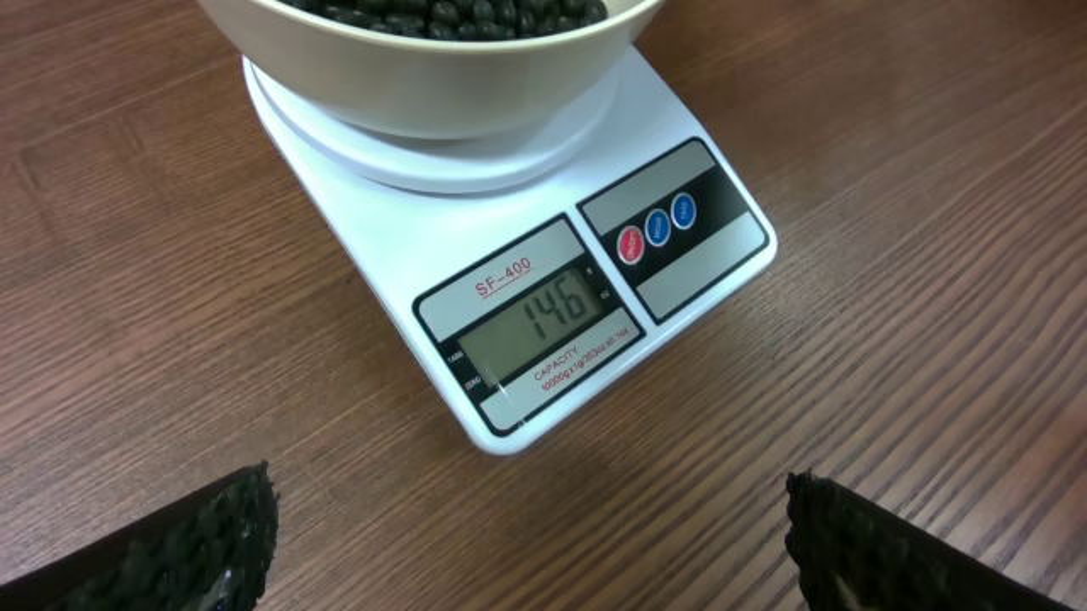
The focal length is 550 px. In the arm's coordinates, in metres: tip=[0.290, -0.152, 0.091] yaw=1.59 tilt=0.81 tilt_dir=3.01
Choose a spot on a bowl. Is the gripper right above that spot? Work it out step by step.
Bowl: pixel (425, 68)
Where the gripper would land: (494, 502)
Gap right in the picture ≈ -0.027 m
Gap up in the picture ≈ 0.097 m
Picture right, in the arm's axes = (cos(yaw), sin(yaw)) = (cos(1.59), sin(1.59)) = (-0.019, 1.000)
Picture up, in the arm's axes = (-sin(yaw), cos(yaw)) = (-1.000, -0.019)
Move = gap right × picture right + gap up × picture up = -0.027 × (-0.019, 1.000) + 0.097 × (-1.000, -0.019) = (-0.096, -0.029) m
New position = tip + move = (0.290, -0.152) + (-0.096, -0.029) = (0.194, -0.181) m
Length of the move = √((-0.096)² + (-0.029)²) = 0.100 m
Lined up (within 0.02 m)? 0.100 ≥ 0.02, so no
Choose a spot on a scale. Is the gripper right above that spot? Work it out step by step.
Scale: pixel (382, 221)
Where the gripper would land: (494, 502)
Gap right in the picture ≈ -0.044 m
Gap up in the picture ≈ 0.092 m
Picture right, in the arm's axes = (cos(yaw), sin(yaw)) = (cos(1.59), sin(1.59)) = (-0.019, 1.000)
Picture up, in the arm's axes = (-sin(yaw), cos(yaw)) = (-1.000, -0.019)
Move = gap right × picture right + gap up × picture up = -0.044 × (-0.019, 1.000) + 0.092 × (-1.000, -0.019) = (-0.091, -0.046) m
New position = tip + move = (0.290, -0.152) + (-0.091, -0.046) = (0.199, -0.198) m
Length of the move = √((-0.091)² + (-0.046)²) = 0.102 m
Lined up (within 0.02 m)? 0.102 ≥ 0.02, so no
